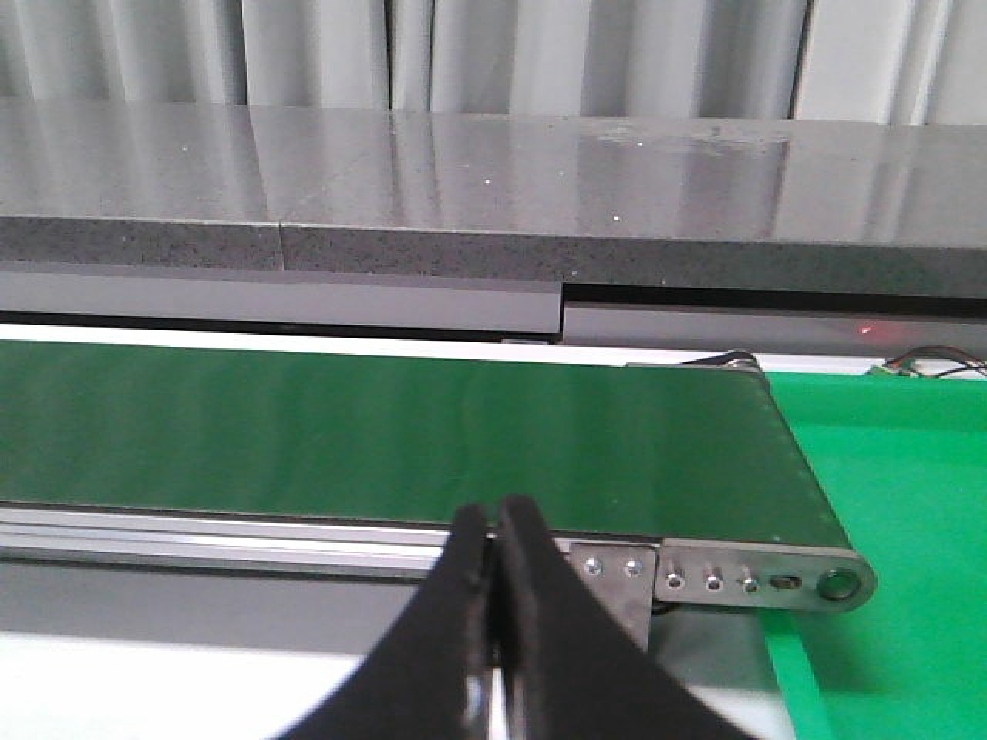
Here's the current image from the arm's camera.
The straight-line distance between the gripper tips and the belt at <386, 433> is 9.8 inches.
